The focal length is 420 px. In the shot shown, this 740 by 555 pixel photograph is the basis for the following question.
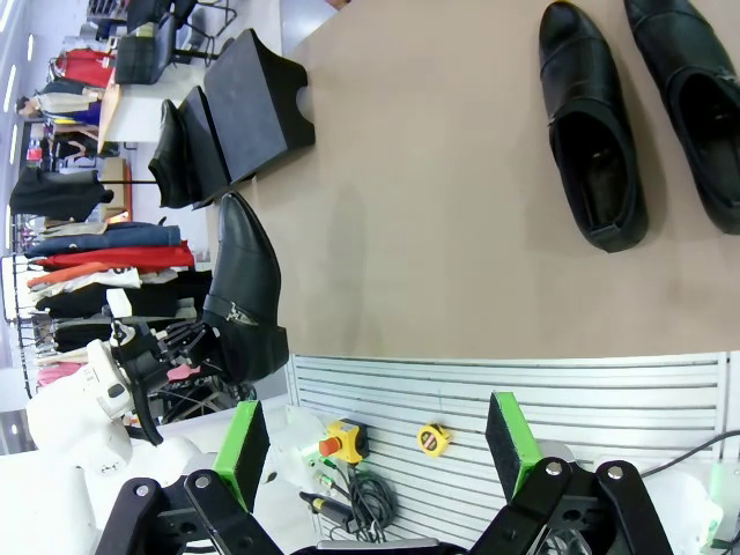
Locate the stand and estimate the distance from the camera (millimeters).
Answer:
(249, 97), 687 millimeters

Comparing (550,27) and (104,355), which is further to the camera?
(104,355)

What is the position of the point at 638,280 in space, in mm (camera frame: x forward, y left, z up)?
(362, -270, 4)

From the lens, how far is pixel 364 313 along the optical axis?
2.161ft

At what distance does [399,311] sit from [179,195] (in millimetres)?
628

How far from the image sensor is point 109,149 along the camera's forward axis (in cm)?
523.8

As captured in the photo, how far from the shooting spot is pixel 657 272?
34.7cm

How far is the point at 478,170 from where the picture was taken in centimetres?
48.7

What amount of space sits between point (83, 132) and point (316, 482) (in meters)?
4.77

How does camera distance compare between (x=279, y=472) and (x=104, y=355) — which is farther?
(x=279, y=472)

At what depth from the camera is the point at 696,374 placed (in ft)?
1.36

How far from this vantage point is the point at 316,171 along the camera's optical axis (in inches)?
28.03

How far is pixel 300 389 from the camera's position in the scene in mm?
1073

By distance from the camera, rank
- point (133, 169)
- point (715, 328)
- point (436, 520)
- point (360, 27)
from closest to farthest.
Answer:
point (715, 328) → point (360, 27) → point (436, 520) → point (133, 169)

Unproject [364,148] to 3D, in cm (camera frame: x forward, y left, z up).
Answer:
(62.1, 0.7, 20.8)

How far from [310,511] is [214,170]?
97.8 centimetres

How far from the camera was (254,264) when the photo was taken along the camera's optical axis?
535 millimetres

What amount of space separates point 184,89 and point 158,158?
2762 millimetres
